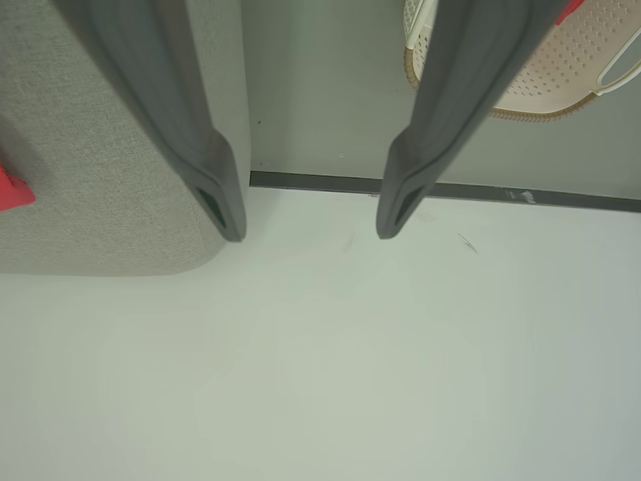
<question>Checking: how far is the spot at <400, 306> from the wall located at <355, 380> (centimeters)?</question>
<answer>roughly 15.2 centimeters</answer>
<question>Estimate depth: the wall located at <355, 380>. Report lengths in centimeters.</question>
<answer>roughly 48.6 centimeters</answer>
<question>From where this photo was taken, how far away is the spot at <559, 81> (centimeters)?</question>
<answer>roughly 46.3 centimeters</answer>
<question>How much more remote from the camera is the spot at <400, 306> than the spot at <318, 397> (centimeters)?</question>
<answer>roughly 10.4 centimeters</answer>
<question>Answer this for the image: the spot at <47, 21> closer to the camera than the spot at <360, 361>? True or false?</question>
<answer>true</answer>
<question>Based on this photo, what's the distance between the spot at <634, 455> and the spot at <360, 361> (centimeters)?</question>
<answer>roughly 44.3 centimeters</answer>
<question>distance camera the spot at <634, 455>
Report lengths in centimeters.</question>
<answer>roughly 46.2 centimeters</answer>
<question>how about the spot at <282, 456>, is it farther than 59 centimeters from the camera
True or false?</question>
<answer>false</answer>
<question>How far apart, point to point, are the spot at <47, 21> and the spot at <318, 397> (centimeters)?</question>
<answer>roughly 47.2 centimeters</answer>
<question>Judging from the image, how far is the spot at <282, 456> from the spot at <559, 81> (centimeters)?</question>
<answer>roughly 64.6 centimeters</answer>
